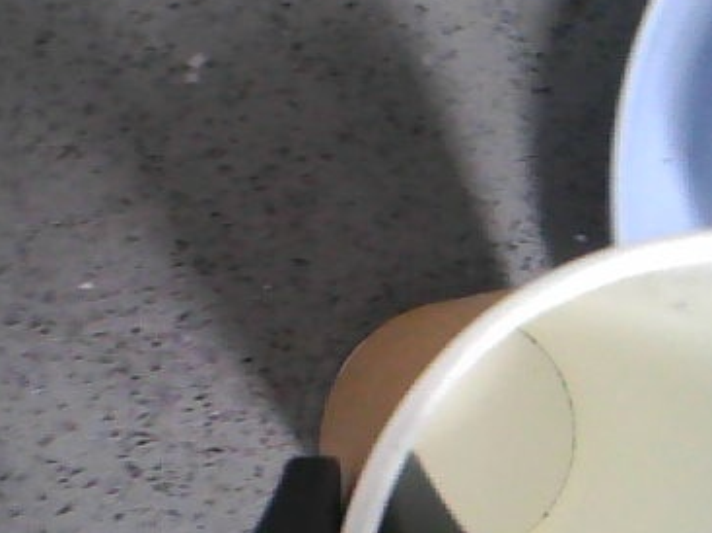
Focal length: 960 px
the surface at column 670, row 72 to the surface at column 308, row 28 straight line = 3 in.
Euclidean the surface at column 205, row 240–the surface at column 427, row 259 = 2 in.
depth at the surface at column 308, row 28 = 9 in.
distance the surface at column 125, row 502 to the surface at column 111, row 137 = 3 in.
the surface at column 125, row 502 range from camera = 8 in.
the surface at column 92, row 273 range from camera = 9 in.
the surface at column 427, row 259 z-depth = 9 in.
